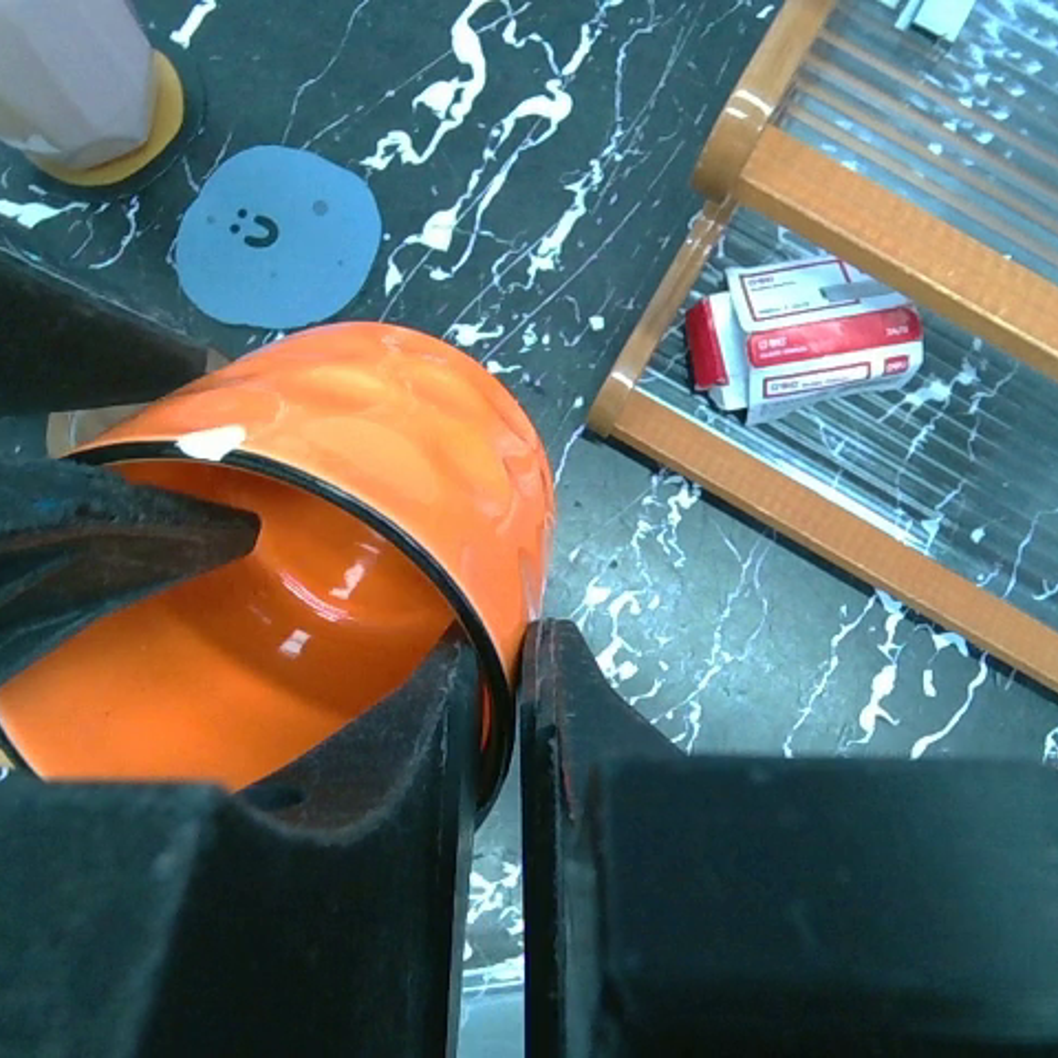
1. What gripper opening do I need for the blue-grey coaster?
0.082 metres
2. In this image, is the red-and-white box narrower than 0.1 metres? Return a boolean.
True
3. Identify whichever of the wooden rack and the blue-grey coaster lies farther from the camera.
The blue-grey coaster
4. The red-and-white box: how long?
0.087 metres
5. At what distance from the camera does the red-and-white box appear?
0.337 metres
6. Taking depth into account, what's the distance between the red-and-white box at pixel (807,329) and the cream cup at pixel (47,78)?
0.291 metres
